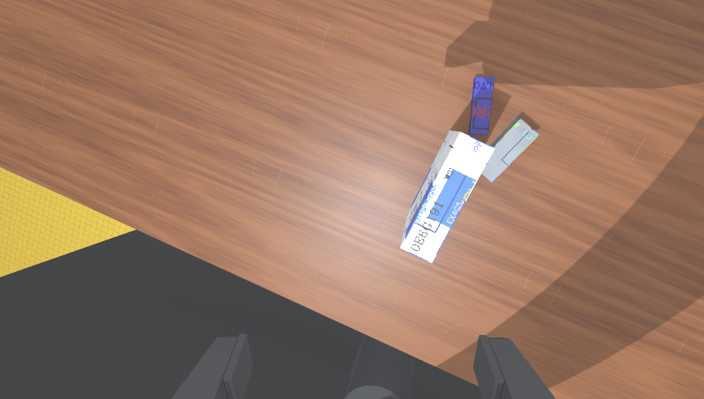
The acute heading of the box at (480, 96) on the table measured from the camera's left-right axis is 88°.
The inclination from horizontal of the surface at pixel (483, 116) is 0°.
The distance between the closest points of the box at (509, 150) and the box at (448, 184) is 1.1 centimetres.
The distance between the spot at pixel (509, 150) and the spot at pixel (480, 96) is 6.4 centimetres.
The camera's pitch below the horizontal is 75°.
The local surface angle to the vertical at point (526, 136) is 90°.
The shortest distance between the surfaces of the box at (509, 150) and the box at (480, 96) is 1.1 centimetres.
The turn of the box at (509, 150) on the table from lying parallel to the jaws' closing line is 49°.
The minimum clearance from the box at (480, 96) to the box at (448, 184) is 0.5 centimetres.
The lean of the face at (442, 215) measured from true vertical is 90°.
